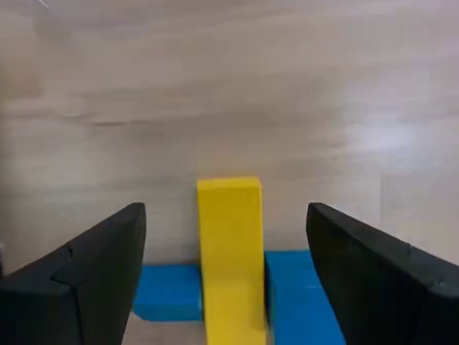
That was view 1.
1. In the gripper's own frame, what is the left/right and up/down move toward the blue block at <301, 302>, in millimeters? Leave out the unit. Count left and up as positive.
(-25, -31)
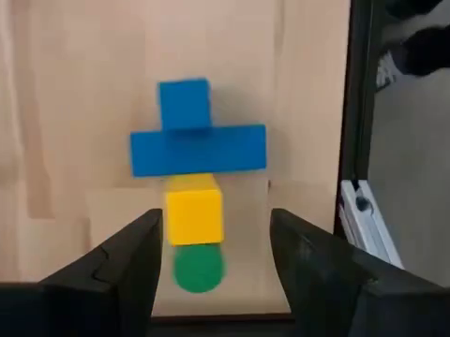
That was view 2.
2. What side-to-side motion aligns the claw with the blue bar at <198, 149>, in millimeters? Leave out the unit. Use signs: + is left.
7
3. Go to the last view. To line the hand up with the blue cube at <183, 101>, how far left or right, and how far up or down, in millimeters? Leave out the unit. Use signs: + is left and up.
(16, 33)
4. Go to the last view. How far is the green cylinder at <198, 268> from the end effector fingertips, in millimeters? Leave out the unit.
62
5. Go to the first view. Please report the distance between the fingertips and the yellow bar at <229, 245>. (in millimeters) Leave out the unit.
23
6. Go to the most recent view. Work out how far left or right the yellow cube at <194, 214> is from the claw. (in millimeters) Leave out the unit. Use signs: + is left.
9
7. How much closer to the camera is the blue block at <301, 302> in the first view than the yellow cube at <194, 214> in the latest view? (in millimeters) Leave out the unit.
36
